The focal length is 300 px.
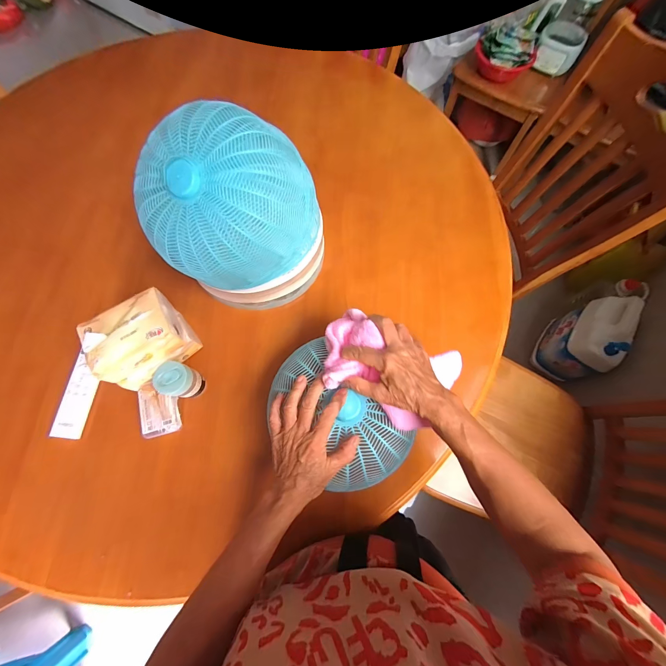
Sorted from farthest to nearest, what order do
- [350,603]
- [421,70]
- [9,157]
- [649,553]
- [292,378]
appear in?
[421,70]
[9,157]
[649,553]
[292,378]
[350,603]

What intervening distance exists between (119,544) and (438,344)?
1.912ft

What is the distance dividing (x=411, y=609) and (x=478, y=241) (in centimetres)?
58.3

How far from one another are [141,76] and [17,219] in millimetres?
474

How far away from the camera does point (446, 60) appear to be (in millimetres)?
1276

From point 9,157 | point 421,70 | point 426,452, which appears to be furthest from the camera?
point 421,70

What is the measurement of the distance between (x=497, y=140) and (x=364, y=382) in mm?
1687

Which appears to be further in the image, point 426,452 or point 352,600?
point 426,452

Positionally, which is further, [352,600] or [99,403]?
[99,403]

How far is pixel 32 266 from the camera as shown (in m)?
0.558

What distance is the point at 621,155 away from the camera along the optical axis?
63.6cm

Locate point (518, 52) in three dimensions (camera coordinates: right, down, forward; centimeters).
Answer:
(68.1, -103.1, 110.3)

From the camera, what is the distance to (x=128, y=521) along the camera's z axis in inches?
17.47

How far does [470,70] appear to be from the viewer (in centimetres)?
121.5

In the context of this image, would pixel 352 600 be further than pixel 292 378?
No

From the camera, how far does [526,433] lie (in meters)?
0.814

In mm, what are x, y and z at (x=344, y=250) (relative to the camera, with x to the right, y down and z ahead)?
(21, -160, 585)

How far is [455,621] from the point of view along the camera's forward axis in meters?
0.220

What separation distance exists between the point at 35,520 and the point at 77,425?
13.7 centimetres

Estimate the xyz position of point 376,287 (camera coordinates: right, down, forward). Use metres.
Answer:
(0.080, -0.085, 0.558)

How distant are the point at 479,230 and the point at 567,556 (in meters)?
0.532

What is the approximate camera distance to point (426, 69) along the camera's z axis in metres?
1.334

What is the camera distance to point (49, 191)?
24.56 inches
